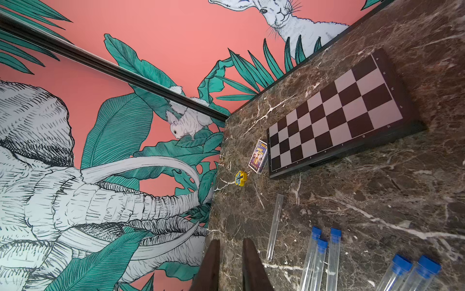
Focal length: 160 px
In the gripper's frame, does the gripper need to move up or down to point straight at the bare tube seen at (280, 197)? down
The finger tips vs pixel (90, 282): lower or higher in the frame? higher
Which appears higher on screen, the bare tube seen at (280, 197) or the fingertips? the bare tube seen at (280, 197)
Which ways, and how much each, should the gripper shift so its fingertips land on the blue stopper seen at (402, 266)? 8.5 inches to the right, 4.9 inches down, 2.4 inches forward
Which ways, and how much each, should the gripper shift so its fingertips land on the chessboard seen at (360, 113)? 8.5 inches to the right, 0.7 inches up, 8.1 inches forward
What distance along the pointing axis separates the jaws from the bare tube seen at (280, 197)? 9.9 inches
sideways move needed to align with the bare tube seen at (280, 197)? 4.8 inches to the right
